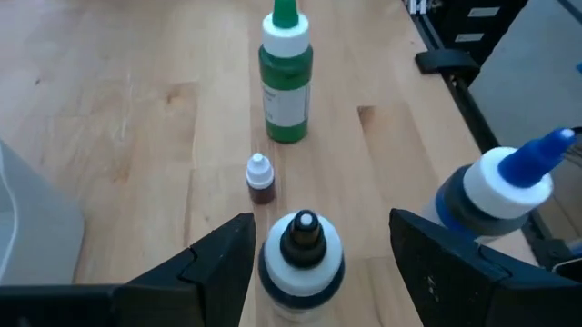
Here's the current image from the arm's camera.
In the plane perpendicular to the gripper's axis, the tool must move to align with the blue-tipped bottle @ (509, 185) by 7.2cm right and 1.1cm up.
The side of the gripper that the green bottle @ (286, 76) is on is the left.
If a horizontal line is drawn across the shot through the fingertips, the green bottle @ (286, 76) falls above it.
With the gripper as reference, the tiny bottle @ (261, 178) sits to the left.
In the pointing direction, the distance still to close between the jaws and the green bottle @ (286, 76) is 9.0cm.
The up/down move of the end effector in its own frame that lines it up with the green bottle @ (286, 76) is 4.6cm up.
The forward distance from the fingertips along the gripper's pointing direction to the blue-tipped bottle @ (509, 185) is 0.6cm.
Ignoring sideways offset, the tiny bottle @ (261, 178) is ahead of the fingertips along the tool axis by 7.3cm.
